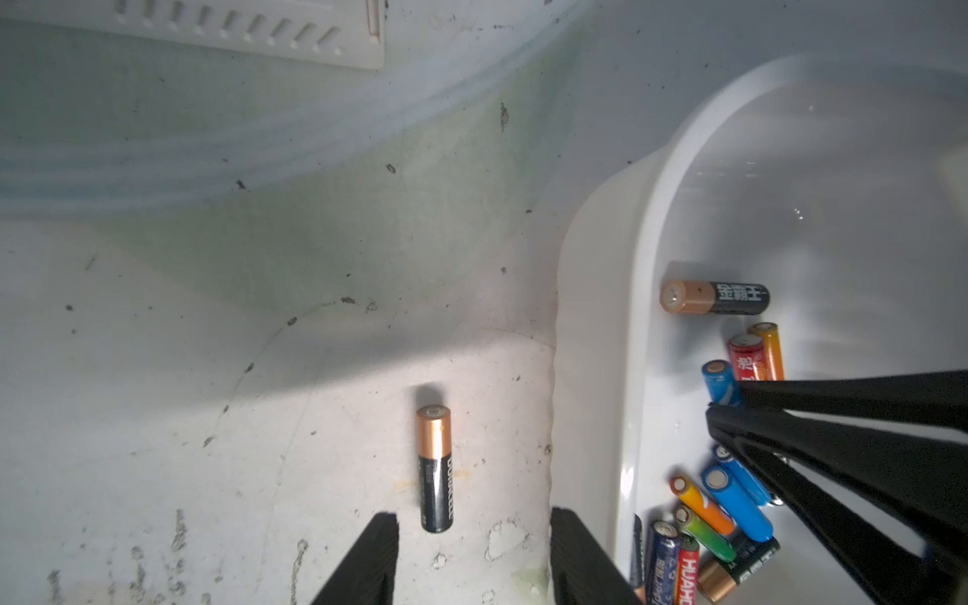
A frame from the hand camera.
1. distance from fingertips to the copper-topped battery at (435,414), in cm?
approximately 4.6 centimetres
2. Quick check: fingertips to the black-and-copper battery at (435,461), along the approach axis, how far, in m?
approximately 0.035 metres
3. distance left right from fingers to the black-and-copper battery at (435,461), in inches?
left by 0.6 inches
